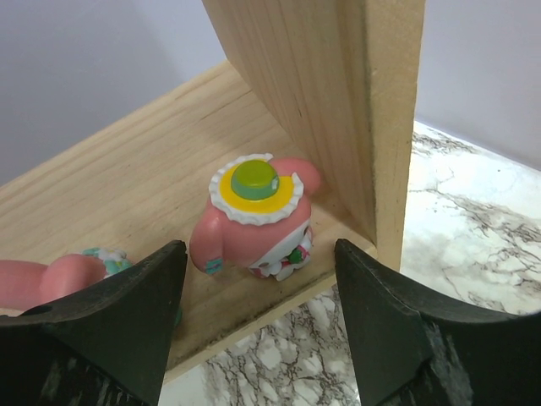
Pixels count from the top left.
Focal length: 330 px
Question: Estimate how far from the lens the shelf at pixel (101, 169) is.
[a] 23.6 cm
[b] 49.4 cm
Answer: a

Question: Say how far the spot at pixel (459, 48) is from the shelf at pixel (101, 169).
[a] 36.6 cm
[b] 17.1 cm
Answer: a

Question: Depth estimate for the spot at pixel (314, 343), please.
[a] 33.8 cm
[b] 12.0 cm
[c] 20.2 cm
[d] 56.7 cm
Answer: a

Question: So how far away from us is the spot at pixel (364, 277) in this picture?
[a] 20.6 cm
[b] 10.1 cm
Answer: b

Question: please estimate depth for the spot at pixel (426, 54)
[a] 22.2 cm
[b] 38.0 cm
Answer: b

Question: Does the spot at pixel (459, 48) sit beyond the 50 cm mark from the camera?
[a] No
[b] Yes
Answer: a

